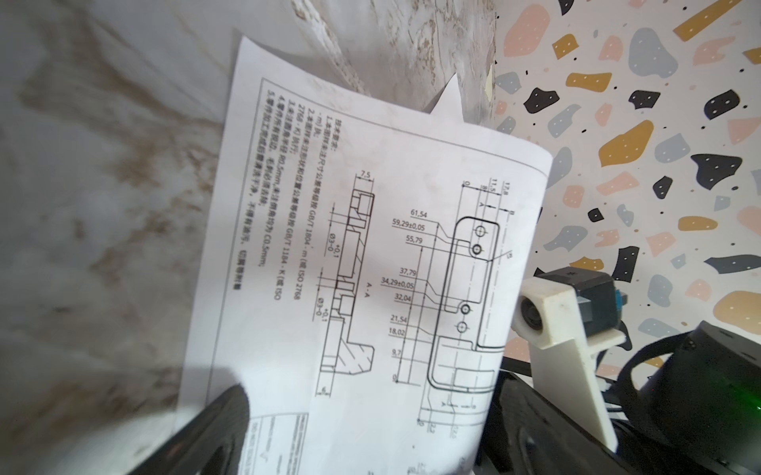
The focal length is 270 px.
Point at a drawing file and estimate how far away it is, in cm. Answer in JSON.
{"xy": [371, 246], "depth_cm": 10.9}
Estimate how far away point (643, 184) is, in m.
0.37
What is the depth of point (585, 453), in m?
0.06
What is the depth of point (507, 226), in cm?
11.3
